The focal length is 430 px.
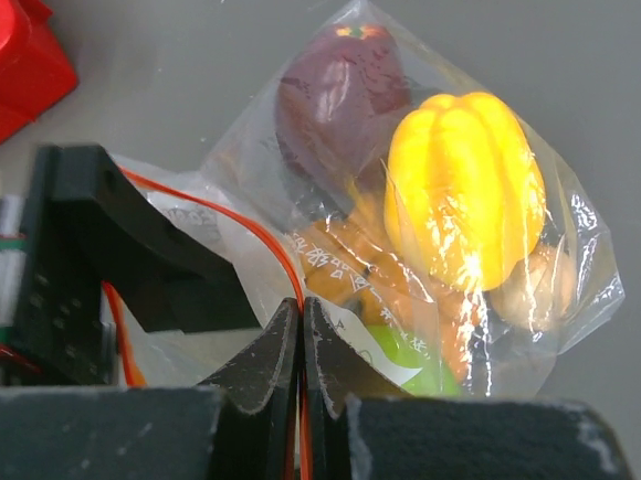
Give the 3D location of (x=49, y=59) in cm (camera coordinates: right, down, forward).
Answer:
(-18.6, -12.4, 29.2)

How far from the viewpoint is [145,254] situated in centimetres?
13.3

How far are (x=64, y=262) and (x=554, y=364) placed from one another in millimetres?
254

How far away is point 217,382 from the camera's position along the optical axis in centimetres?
7.7

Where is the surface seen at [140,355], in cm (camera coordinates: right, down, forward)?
(-12.6, 8.1, 29.8)

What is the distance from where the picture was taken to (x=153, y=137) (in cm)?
31.3

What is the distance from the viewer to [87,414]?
32mm

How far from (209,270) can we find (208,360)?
15.8 centimetres

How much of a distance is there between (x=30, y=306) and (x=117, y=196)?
0.129 ft

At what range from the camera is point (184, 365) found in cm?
29.3

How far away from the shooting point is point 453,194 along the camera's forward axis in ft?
0.638

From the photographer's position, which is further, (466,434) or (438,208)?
(438,208)

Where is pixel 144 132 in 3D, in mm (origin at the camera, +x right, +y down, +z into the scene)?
(-129, -79, 315)

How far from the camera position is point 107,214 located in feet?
0.379

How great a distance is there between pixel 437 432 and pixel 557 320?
9.21 inches

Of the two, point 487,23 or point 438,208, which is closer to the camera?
point 438,208

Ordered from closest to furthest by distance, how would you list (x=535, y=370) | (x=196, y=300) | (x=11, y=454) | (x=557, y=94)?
(x=11, y=454) → (x=196, y=300) → (x=535, y=370) → (x=557, y=94)

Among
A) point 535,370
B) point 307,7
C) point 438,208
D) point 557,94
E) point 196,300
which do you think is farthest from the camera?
point 307,7

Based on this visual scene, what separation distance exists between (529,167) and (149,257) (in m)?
0.169

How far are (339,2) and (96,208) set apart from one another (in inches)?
9.98

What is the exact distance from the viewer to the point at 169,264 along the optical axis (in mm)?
139

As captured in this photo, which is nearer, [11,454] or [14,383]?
[11,454]

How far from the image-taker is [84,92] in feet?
1.072
